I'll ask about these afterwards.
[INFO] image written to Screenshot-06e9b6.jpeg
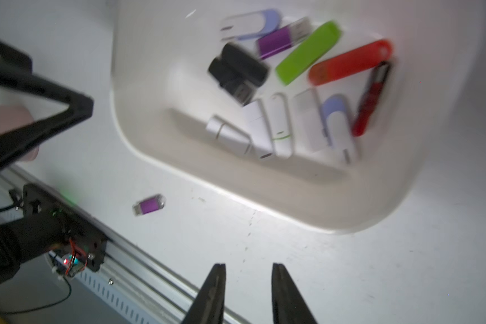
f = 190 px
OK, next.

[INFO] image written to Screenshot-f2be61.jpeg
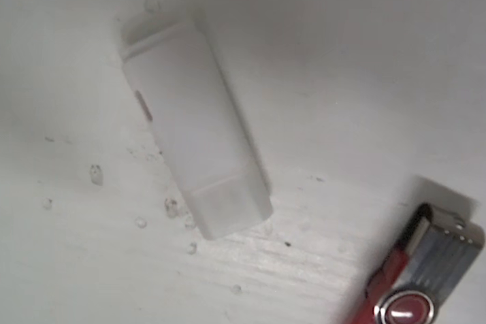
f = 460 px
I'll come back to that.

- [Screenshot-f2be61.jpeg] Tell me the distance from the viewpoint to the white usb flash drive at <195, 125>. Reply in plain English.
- 4.5 inches, roughly.
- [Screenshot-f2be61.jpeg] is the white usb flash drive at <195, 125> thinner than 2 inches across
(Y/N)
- Y
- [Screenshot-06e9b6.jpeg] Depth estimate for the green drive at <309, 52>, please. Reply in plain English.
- The camera is 6.6 inches from the green drive at <309, 52>.
